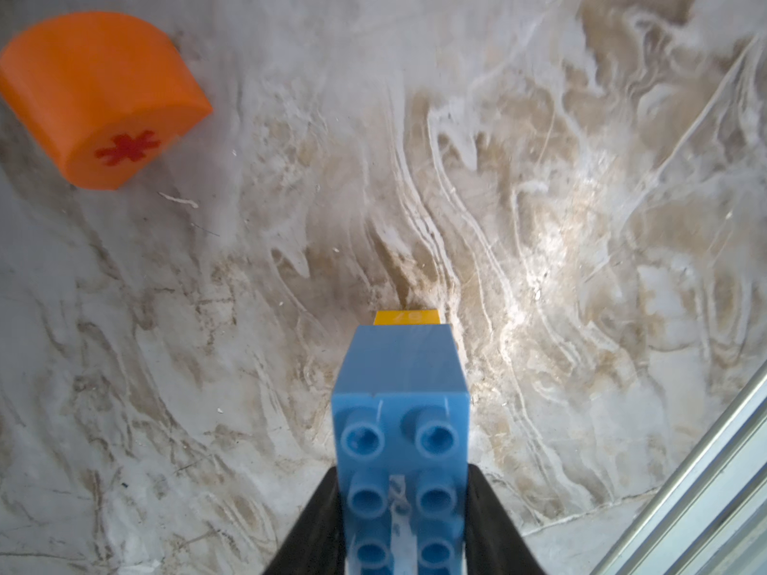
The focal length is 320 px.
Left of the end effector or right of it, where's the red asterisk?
Left
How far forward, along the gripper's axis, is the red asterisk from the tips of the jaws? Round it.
Approximately 3 in
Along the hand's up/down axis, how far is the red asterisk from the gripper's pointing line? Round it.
3 in up
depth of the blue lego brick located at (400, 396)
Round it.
Approximately 3 in
